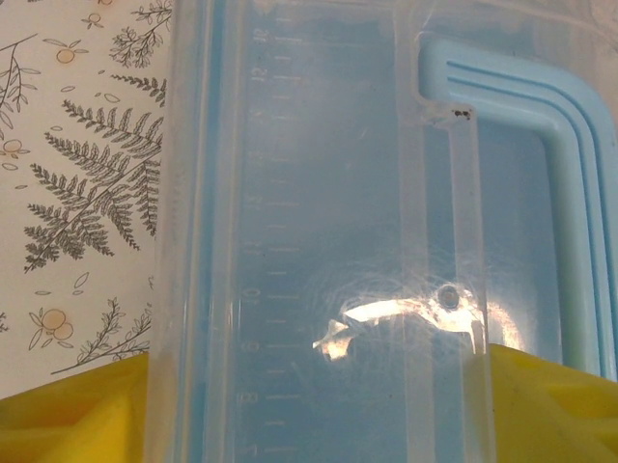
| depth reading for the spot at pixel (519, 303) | 217 mm |
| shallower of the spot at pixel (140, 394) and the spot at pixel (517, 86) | the spot at pixel (140, 394) |
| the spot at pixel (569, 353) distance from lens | 216 mm |
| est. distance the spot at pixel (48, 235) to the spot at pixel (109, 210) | 31 mm |
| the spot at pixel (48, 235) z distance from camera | 187 mm |
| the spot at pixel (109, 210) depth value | 194 mm |
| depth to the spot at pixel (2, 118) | 191 mm |
